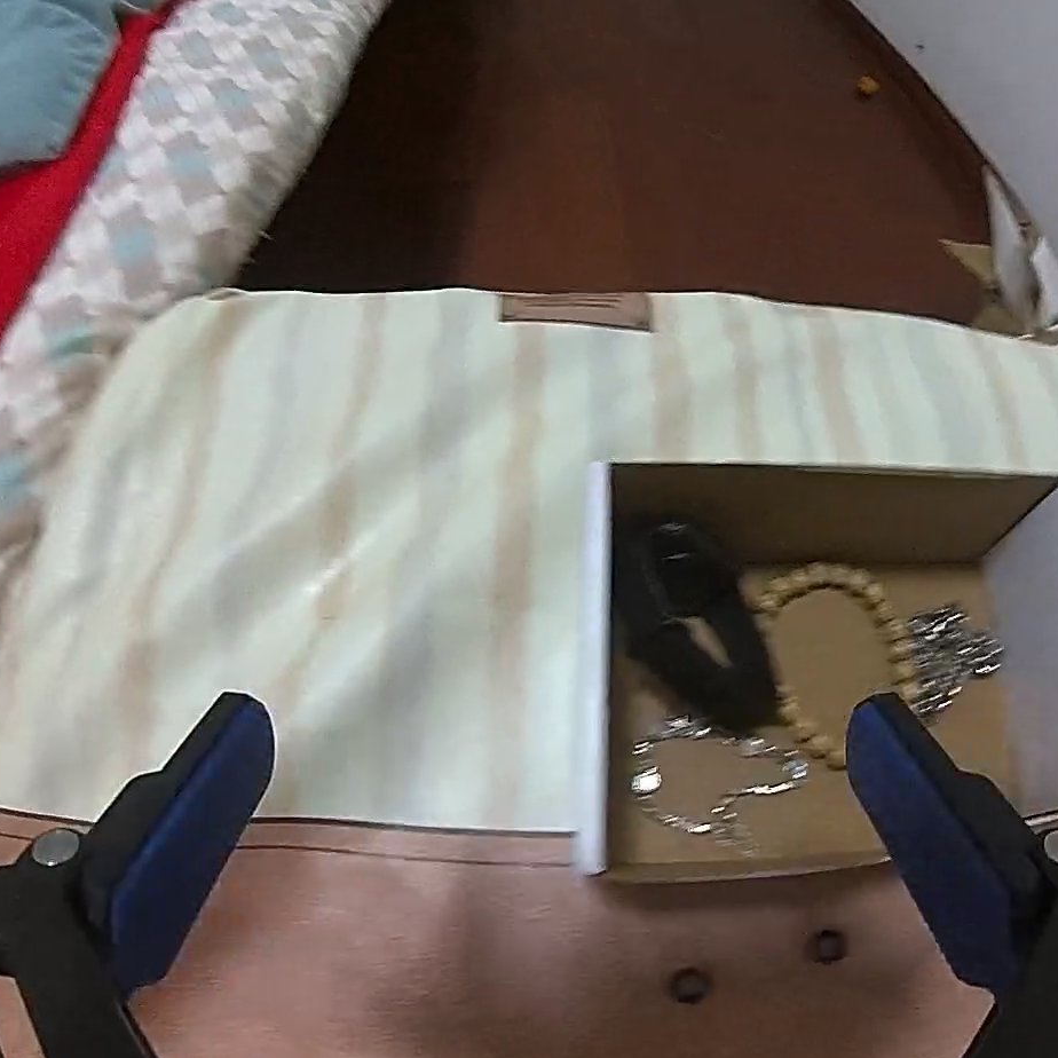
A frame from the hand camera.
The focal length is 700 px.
(1) Looking at this picture, how long is the black strap? (Unit: metres) No need to be exact.
Solution: 0.08 metres
(2) What's the z-distance of the cardboard box from the camera? (Unit: metres) No need to be exact.
Solution: 0.25 metres
(3) The black strap near x=674, y=576 is how far from the cardboard box near x=999, y=545? (Unit: metres) No need to be exact.
Solution: 0.14 metres
(4) distance camera the black strap
(Unit: metres) No need to be exact.
Solution: 0.24 metres
